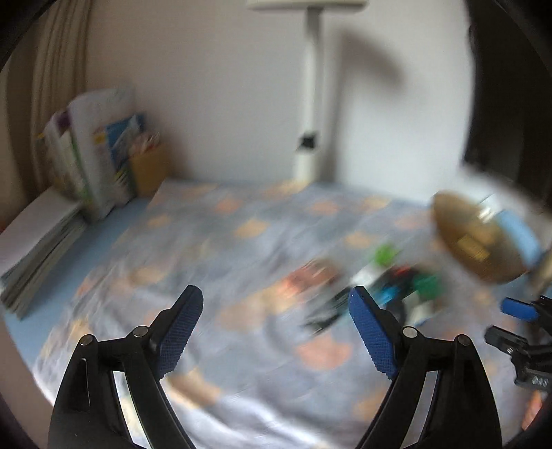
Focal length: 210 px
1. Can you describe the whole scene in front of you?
I see a table with a patterned covering in front of a pale wall, with a cluster of small mixed-colour items on it and a round brown object to the right. Books and a stack of papers are at the left, and a white vertical post stands at the back. My two black gripper fingers are in the foreground.
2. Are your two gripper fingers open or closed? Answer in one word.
Open
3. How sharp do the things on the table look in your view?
Blurry and out of focus
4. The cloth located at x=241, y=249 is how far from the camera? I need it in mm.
Roughly 312 mm from the viewpoint.
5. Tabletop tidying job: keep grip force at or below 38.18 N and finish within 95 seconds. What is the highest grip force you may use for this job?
The highest grip force I may use is 38.18 N.
